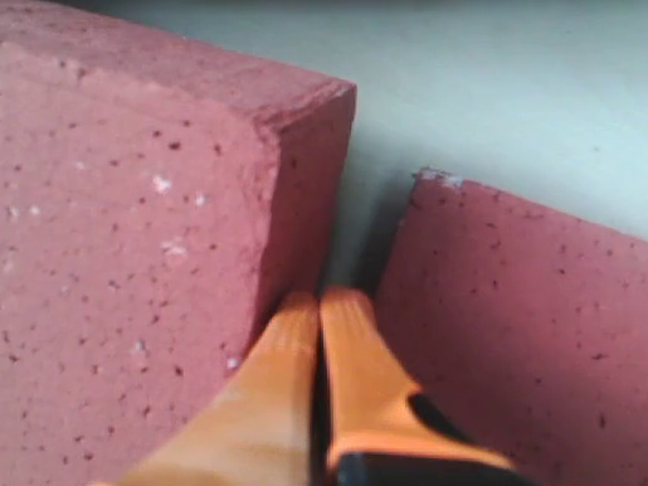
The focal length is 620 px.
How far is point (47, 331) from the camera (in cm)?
11.1
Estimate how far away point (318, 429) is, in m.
0.100
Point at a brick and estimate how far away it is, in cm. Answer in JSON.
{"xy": [569, 339], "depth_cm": 14.2}
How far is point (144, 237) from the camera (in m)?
0.103
